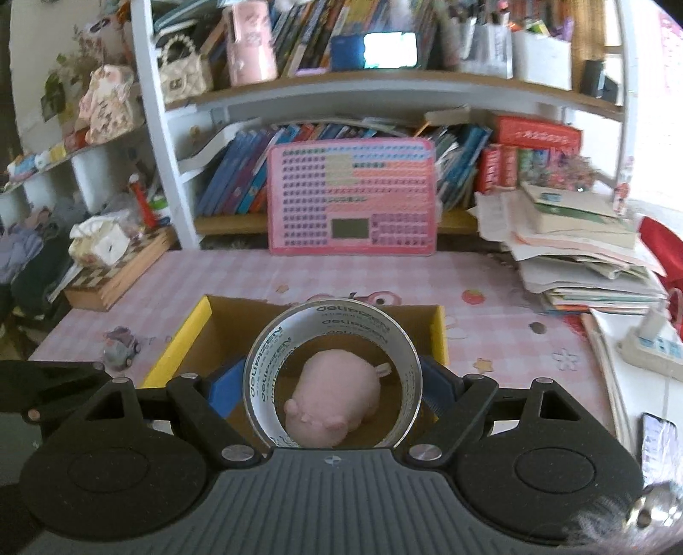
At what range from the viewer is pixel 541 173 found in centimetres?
52.5

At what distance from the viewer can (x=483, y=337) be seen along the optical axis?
390 mm

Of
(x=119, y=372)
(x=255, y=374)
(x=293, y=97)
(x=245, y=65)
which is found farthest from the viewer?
(x=293, y=97)

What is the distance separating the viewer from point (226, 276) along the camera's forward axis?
57.5cm

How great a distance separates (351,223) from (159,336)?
0.390 m

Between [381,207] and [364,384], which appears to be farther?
[381,207]

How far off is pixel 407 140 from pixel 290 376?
0.454 m

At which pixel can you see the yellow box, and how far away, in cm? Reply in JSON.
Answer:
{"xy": [436, 337], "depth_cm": 25.6}

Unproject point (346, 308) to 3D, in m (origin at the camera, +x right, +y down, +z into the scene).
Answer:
(0.008, 0.011, 0.145)

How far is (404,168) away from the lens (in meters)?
0.546

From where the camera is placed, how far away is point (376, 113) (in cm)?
66.1

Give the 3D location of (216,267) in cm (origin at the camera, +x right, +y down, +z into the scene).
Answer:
(-22.5, -3.5, 61.0)

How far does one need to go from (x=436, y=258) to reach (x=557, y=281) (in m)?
0.229

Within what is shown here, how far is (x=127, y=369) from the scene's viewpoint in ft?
1.289

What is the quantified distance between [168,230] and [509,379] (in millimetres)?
758

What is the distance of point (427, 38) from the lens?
0.425m

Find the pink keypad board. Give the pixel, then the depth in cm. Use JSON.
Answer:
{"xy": [352, 197], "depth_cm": 57.3}

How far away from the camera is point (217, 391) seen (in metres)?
0.105

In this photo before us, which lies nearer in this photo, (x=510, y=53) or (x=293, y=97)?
(x=510, y=53)
